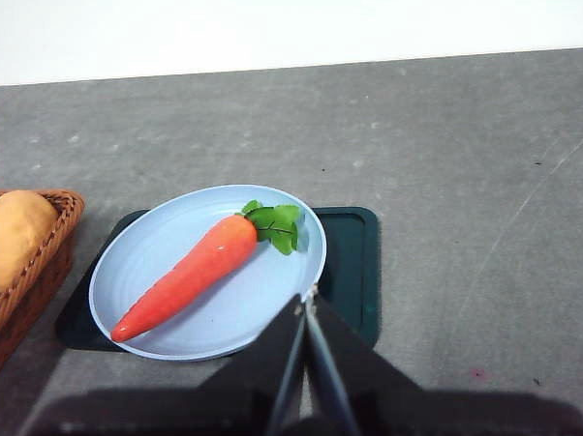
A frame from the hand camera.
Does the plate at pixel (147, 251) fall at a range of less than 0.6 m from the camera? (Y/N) Y
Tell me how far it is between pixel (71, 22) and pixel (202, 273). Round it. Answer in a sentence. The actual distance between pixel (71, 22) and pixel (202, 273) is close to 0.58 m.
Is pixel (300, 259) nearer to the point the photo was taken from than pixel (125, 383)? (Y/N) N
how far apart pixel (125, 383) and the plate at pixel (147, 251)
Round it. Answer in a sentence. A string stretched from pixel (125, 383) to the plate at pixel (147, 251) would measure 0.12 m.
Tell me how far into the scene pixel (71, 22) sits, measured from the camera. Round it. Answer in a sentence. The image puts pixel (71, 22) at a depth of 0.71 m.
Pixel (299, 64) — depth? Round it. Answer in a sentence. The z-distance from the camera to pixel (299, 64) is 0.71 m.
